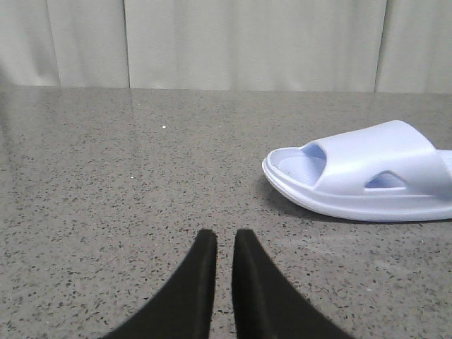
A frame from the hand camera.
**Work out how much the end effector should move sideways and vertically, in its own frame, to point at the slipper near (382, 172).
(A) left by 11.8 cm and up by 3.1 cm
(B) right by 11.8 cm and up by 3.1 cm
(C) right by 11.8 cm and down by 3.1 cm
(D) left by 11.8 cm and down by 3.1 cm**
(C)

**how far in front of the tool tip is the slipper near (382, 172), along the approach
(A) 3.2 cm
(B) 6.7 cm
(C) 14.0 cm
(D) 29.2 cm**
(C)

